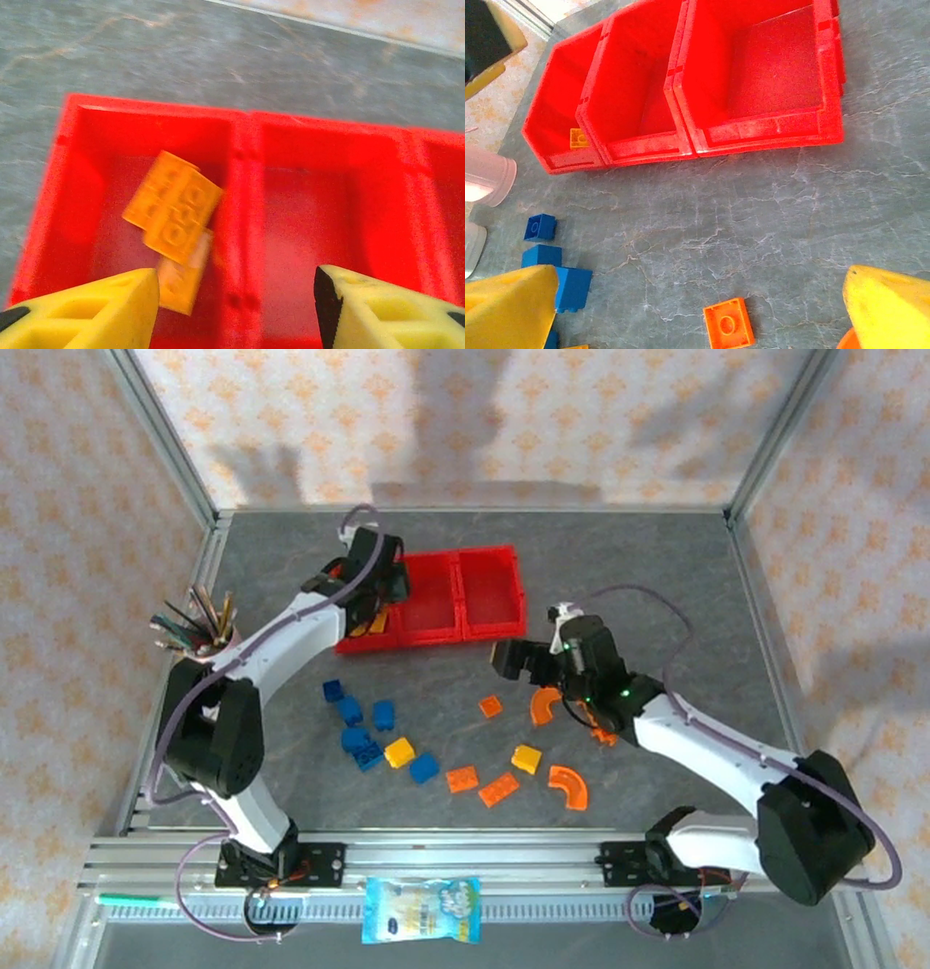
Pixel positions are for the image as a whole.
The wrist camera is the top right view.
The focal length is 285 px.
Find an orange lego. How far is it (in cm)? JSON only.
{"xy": [728, 325], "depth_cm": 21.2}
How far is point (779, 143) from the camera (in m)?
0.220
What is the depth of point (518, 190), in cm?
47.3
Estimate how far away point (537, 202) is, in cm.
42.8
